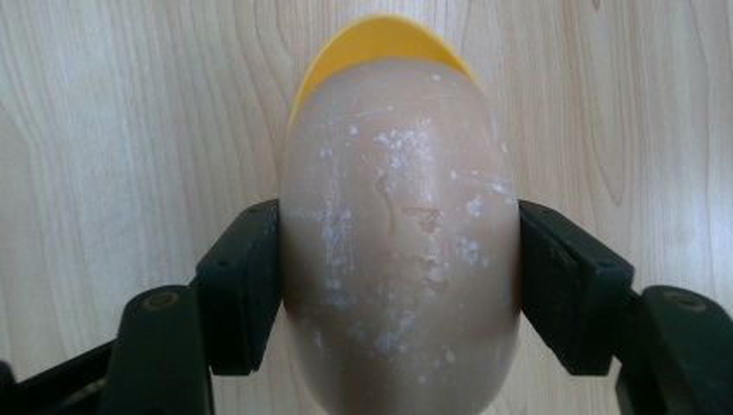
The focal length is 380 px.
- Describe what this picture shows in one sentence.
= Two black gripper fingers press on either side of a smooth, oval tan object with white marks, with a yellow item partly visible behind it and a light wood-grain surface below.
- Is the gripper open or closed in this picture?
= The gripper is closed against the sides of a rounded tan object.
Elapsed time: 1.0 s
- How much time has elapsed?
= 1.0 s
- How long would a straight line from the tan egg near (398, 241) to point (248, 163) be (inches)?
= 5.0
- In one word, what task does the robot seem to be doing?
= Grasping
